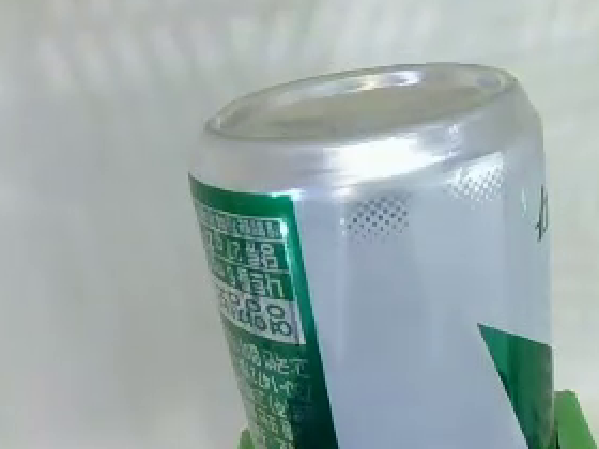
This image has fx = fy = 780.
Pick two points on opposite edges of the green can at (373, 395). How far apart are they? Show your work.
Physical span ~ 4.6 cm
Endpoints: (245, 408), (553, 377)
Span in pixels = sqrt((553 - 245)**2 + (408 - 377)**2) = 310 px
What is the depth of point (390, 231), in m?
0.094
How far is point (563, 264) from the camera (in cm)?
28.7
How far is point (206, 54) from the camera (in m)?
0.227
